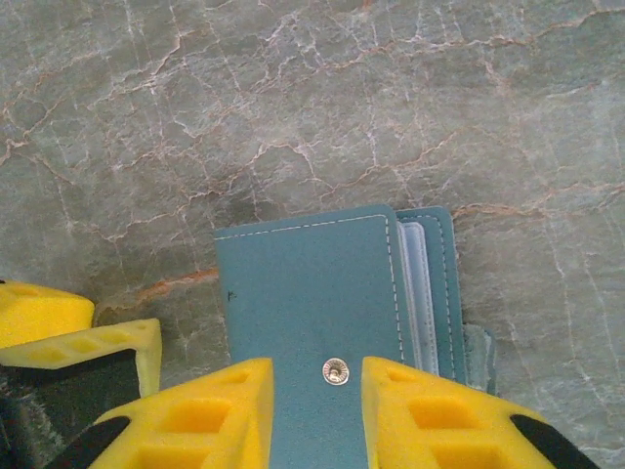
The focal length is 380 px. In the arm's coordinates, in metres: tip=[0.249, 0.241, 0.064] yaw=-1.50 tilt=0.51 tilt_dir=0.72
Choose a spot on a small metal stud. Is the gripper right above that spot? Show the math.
Small metal stud: pixel (335, 371)
Going straight down, the gripper lands at: (349, 335)
Error right in the picture: about -0.005 m
Error up in the picture: about -0.013 m
Picture right, in the arm's axes = (cos(yaw), sin(yaw)) = (cos(-1.50), sin(-1.50)) = (0.071, -0.997)
Picture up, in the arm's axes = (-sin(yaw), cos(yaw)) = (0.997, 0.071)
Move = error right * picture right + error up * picture up = -0.005 * (0.071, -0.997) + (-0.013) * (0.997, 0.071) = (-0.013, 0.004) m
Goal = tip + move = (0.249, 0.241) + (-0.013, 0.004) = (0.236, 0.245) m
Length of the move = sqrt((-0.013)^2 + 0.004^2) = 0.014 m
Lined up (within 0.02 m)? 0.014 < 0.02, so yes
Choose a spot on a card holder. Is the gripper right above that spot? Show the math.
Card holder: pixel (312, 283)
Going straight down, the gripper lands at: (349, 335)
Error right in the picture: about -0.012 m
Error up in the picture: about 0.016 m
Picture right, in the arm's axes = (cos(yaw), sin(yaw)) = (cos(-1.50), sin(-1.50)) = (0.071, -0.997)
Picture up, in the arm's axes = (-sin(yaw), cos(yaw)) = (0.997, 0.071)
Move = error right * picture right + error up * picture up = -0.012 * (0.071, -0.997) + 0.016 * (0.997, 0.071) = (0.015, 0.013) m
Goal = tip + move = (0.249, 0.241) + (0.015, 0.013) = (0.264, 0.254) m
Length of the move = sqrt(0.015^2 + 0.013^2) = 0.01985 m
Lined up (within 0.02 m)? 0.01985 < 0.02, so yes
